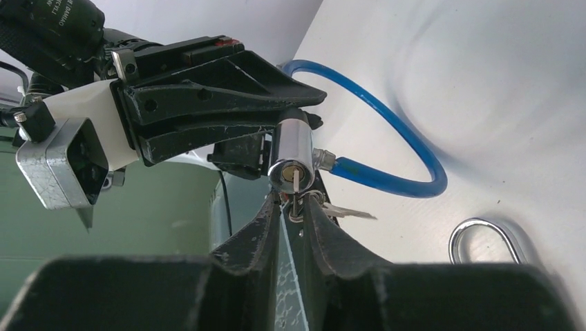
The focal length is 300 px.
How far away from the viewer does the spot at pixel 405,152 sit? The spot at pixel 405,152 sits about 33.3 cm away.
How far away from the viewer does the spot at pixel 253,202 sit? The spot at pixel 253,202 sits about 70.2 cm away.
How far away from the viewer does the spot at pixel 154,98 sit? The spot at pixel 154,98 sits about 17.9 cm away.
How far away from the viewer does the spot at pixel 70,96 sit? The spot at pixel 70,96 sits about 17.2 cm away.
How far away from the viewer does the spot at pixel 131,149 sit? The spot at pixel 131,149 sits about 20.2 cm away.
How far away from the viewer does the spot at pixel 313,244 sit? The spot at pixel 313,244 sits about 8.5 cm away.
